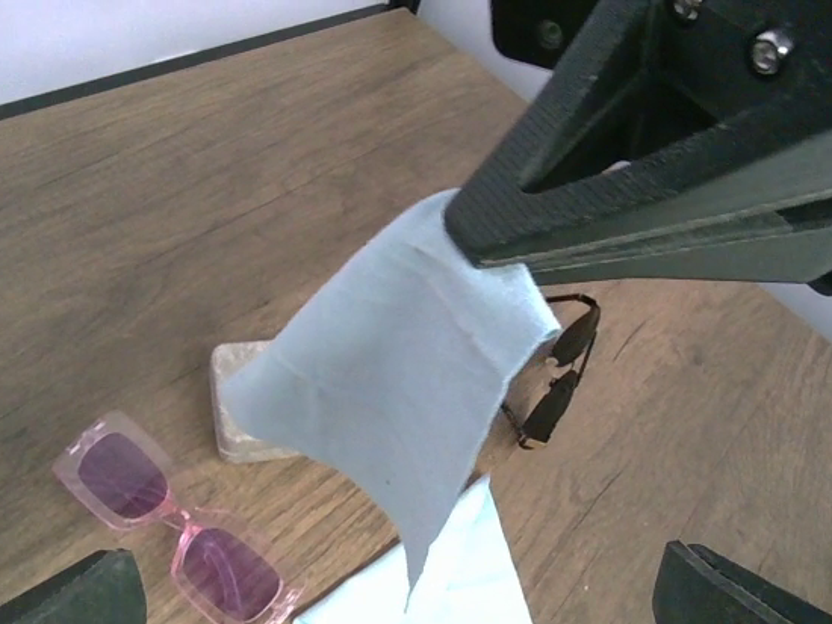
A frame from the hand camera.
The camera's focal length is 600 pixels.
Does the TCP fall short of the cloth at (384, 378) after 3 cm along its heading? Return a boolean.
True
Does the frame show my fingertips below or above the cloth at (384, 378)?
Below.
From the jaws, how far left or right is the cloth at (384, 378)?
Left: 0.3 cm.
